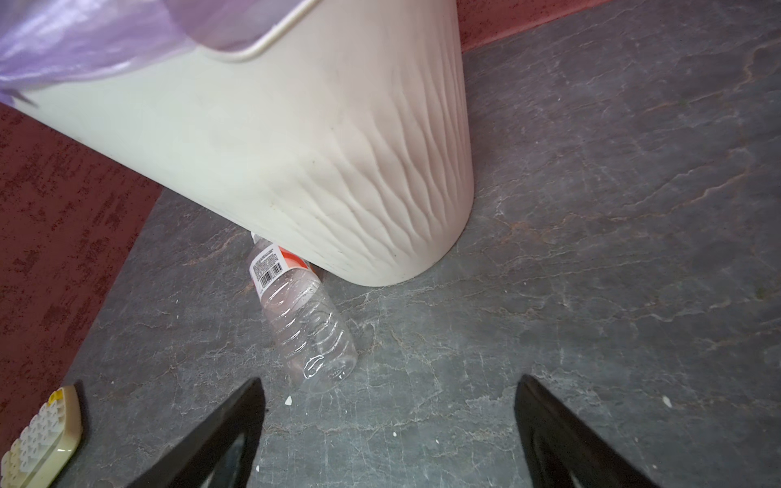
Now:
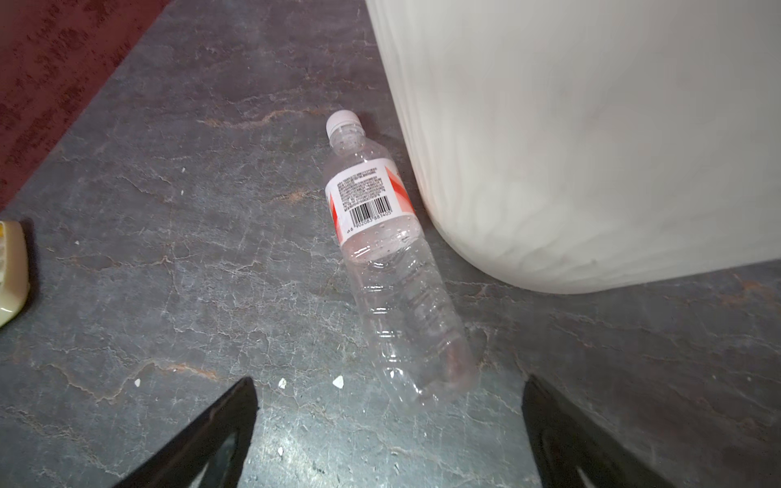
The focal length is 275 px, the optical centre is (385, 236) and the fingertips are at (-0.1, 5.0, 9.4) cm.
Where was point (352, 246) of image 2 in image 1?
[264, 299]
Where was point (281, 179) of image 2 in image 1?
[238, 280]
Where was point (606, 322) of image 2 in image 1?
[440, 285]
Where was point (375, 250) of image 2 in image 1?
[277, 295]
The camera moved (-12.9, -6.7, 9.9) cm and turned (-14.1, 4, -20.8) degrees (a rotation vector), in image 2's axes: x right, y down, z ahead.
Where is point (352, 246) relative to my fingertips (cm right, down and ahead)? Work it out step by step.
Same point in image 1: (264, 299)
Lens distortion: small
Corrected for the turn = (264, 299) rotated by (14.1, -4, 20.8) degrees = (239, 181)
Parallax in x = 239 - 352 = -113 px
Pixels from centre = 239 - 385 = -146 px
Depth = (focal length × move right - pixels from centre × move ahead) / parallax = (275 × (-12.9) - (-146) × 9.9) / (-113) = (-3547.5 - (-1445.4)) / (-113) = -2102.1 / (-113) = 18.6 cm
Right of the camera = (x - centre x) × depth / focal length = (352 - 385) × 18.6 / 275 = -2.2 cm
Down from the camera = (y - centre y) × depth / focal length = (246 - 236) × 18.6 / 275 = 0.7 cm
Offset = (right, down, depth) - fingertips = (-2.2, 0.7, 18.6) - (-0.1, 5.0, 9.4) = (-2.1, -4.3, 9.2) cm
Between the fingers? no
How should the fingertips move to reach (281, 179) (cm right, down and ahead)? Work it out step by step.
Same point in image 1: (238, 280)
Lens distortion: small
Corrected for the turn = (238, 280) rotated by (14.1, -4, 20.8) degrees = (216, 152)
Parallax in x = 216 - 281 = -65 px
Pixels from centre = 216 - 385 = -169 px
Depth = (focal length × move right - pixels from centre × move ahead) / parallax = (275 × (-12.9) - (-169) × 9.9) / (-65) = (-3547.5 - (-1673.1)) / (-65) = -1874.4 / (-65) = 28.8 cm
Right of the camera ≈ -10.9 cm
Down from the camera ≈ -5.6 cm
Offset = (right, down, depth) - fingertips = (-10.9, -5.6, 28.8) - (-0.1, 5.0, 9.4) = (-10.8, -10.6, 19.4) cm
Between the fingers? no
